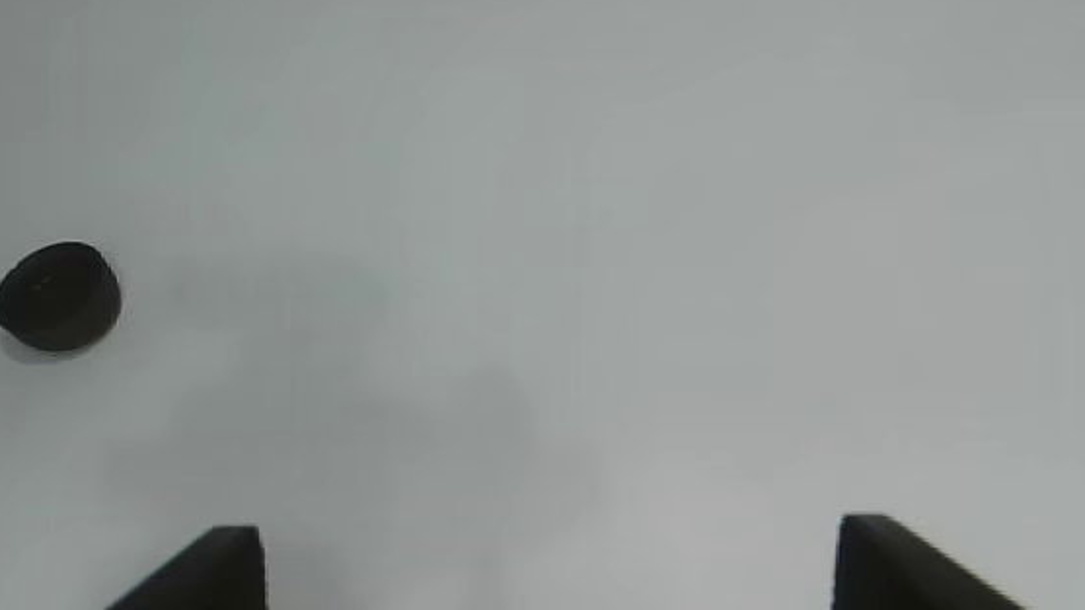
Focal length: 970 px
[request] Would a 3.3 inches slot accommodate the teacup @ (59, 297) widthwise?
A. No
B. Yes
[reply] B
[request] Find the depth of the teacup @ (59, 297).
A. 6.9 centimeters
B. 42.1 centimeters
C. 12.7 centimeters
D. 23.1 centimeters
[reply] B
